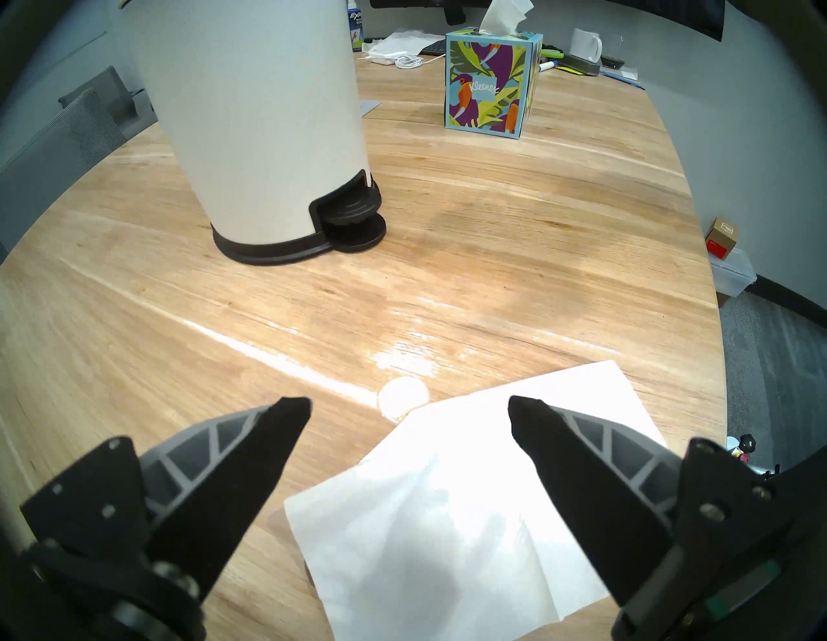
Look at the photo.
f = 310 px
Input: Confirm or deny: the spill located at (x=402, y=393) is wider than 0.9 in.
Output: yes
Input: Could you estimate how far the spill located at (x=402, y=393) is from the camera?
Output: 202 mm.
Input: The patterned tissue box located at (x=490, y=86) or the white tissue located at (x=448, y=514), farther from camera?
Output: The farther one is the patterned tissue box.
